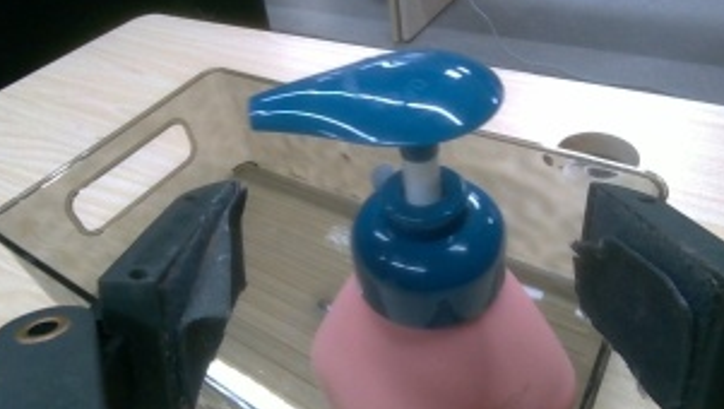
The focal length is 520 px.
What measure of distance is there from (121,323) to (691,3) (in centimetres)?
229.6

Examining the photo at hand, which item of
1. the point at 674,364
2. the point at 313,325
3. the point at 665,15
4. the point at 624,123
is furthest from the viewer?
the point at 665,15

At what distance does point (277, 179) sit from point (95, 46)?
0.36 m

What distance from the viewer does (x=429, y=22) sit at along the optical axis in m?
1.99

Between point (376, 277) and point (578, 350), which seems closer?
point (376, 277)

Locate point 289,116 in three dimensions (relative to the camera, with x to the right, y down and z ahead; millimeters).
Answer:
(-13, -16, 97)

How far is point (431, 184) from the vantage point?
0.11 metres

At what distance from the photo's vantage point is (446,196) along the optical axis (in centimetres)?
11.7

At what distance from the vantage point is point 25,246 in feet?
0.84

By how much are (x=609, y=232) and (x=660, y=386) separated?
0.083ft

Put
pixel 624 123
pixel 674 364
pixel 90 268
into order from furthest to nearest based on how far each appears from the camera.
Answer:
pixel 624 123 → pixel 90 268 → pixel 674 364

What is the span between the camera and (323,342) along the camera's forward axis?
15.8 cm

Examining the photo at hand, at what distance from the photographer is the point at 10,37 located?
1.03m

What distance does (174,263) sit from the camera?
0.07 meters

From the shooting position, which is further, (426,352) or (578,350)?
(578,350)

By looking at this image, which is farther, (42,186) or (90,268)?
(90,268)

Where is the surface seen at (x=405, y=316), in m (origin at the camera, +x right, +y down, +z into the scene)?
(0.010, 0.026, 0.124)

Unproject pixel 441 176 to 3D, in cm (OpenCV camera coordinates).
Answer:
(1.8, -0.6, 11.8)

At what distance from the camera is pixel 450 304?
12.0cm

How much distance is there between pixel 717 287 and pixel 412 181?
0.198 feet

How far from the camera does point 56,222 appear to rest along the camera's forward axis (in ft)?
0.89

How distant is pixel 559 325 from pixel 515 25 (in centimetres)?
187.1

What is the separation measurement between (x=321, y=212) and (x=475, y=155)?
0.11 m
